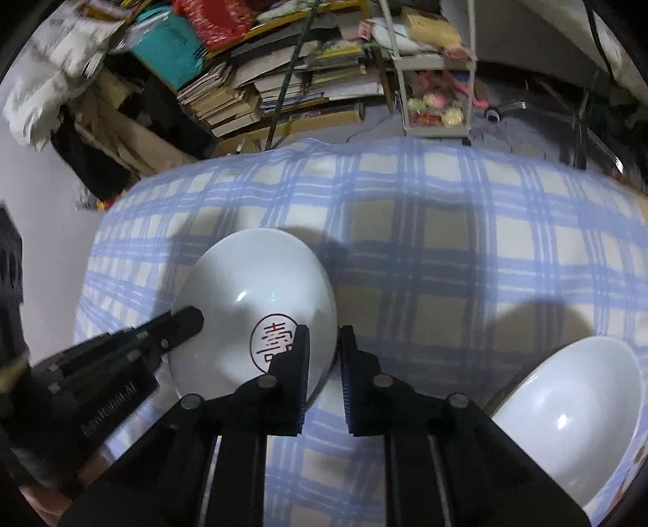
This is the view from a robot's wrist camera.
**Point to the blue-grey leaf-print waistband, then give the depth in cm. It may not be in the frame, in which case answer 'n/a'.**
n/a

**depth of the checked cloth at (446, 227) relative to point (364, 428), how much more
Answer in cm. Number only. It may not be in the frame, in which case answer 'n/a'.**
8

